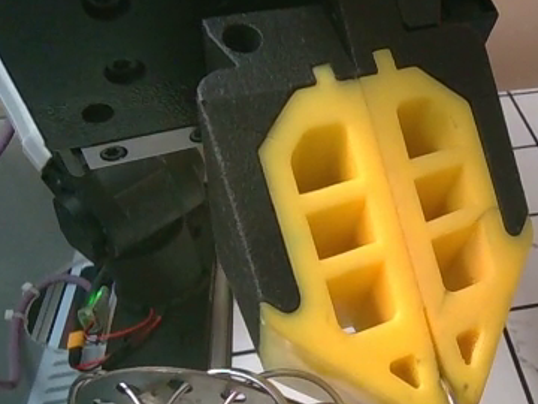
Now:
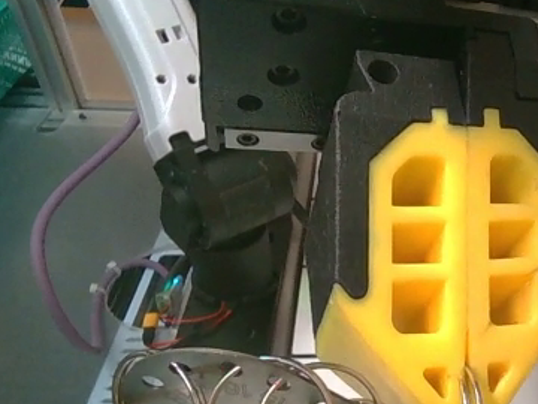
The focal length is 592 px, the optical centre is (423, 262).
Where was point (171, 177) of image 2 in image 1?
[59, 185]
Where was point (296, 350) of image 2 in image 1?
[237, 345]
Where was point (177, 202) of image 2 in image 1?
[70, 213]
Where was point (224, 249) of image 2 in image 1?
[137, 253]
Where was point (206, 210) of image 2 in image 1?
[103, 215]
